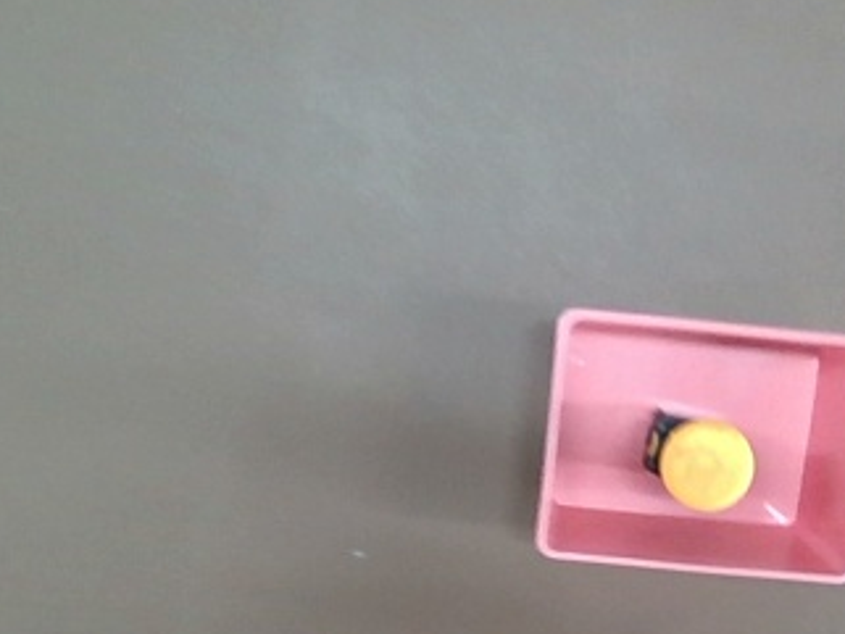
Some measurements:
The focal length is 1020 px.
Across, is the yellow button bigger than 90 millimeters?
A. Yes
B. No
B. No
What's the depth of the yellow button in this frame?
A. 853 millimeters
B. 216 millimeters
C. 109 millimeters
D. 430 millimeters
D. 430 millimeters
